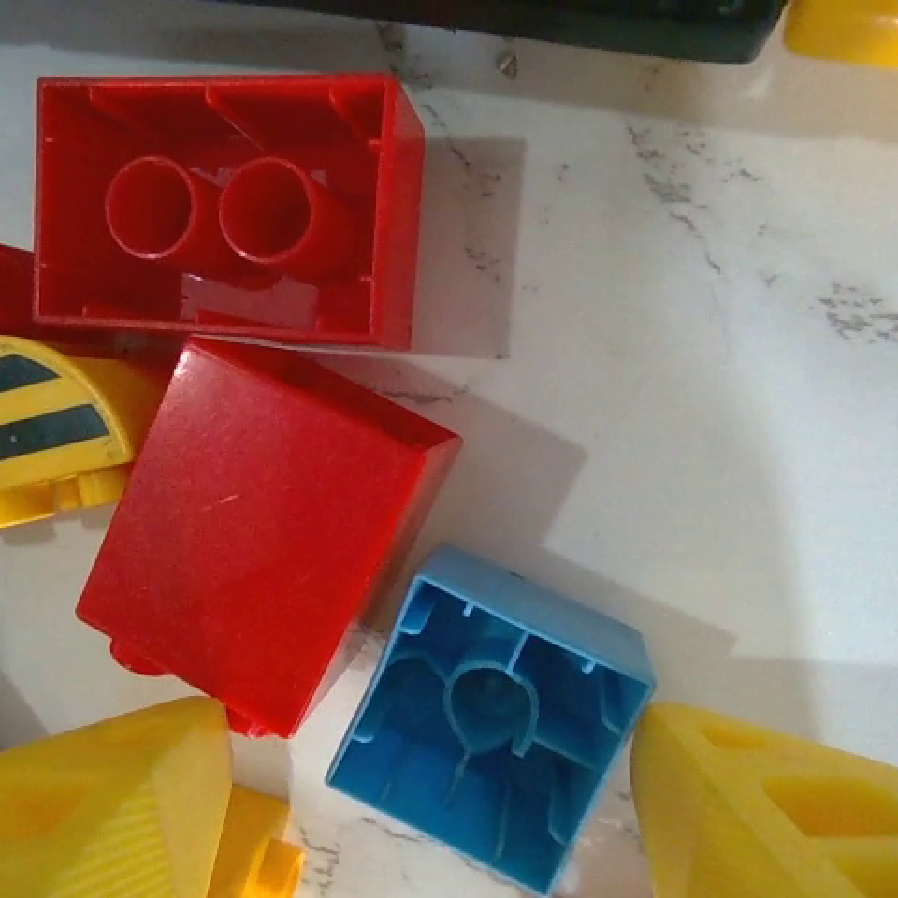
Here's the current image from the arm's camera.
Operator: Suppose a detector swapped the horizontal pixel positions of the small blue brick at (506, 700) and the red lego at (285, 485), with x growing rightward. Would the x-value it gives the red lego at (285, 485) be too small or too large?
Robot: Too large.
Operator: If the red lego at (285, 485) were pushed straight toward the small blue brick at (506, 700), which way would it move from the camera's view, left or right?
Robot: Right.
